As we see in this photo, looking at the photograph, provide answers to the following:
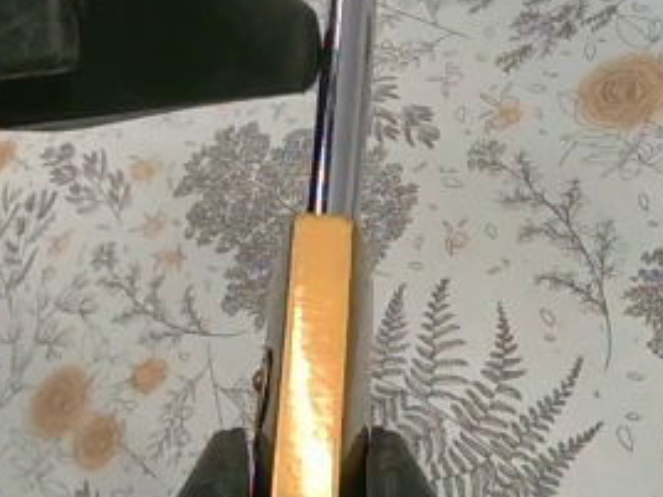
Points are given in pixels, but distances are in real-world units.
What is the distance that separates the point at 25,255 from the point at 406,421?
0.28 meters

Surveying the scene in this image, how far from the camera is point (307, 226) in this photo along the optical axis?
134 mm

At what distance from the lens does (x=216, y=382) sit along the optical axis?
17.19 inches

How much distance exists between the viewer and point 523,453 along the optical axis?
1.138 ft

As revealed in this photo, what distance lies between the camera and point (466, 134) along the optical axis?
0.45 metres

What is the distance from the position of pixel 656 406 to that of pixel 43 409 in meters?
0.30

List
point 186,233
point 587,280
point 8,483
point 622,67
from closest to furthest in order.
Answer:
point 587,280 < point 622,67 < point 8,483 < point 186,233

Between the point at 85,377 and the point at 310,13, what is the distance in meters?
0.36

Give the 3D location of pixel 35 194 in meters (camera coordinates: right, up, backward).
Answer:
(-0.179, 0.032, -0.591)

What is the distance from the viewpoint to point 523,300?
383 millimetres

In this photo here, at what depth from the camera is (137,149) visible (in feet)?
1.85

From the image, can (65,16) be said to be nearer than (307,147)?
Yes

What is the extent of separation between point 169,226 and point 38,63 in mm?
407

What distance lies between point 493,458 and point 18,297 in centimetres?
30.7

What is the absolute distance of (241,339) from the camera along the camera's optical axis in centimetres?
44.4

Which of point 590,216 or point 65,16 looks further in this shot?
point 590,216

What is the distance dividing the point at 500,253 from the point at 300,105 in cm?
16.2

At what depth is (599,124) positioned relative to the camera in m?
0.41

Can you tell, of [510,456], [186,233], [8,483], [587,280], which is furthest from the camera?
[186,233]

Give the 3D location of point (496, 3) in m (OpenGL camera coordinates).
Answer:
(0.080, 0.119, -0.486)

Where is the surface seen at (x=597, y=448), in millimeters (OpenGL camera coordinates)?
(93, -70, -335)

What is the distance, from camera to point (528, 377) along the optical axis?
364 millimetres
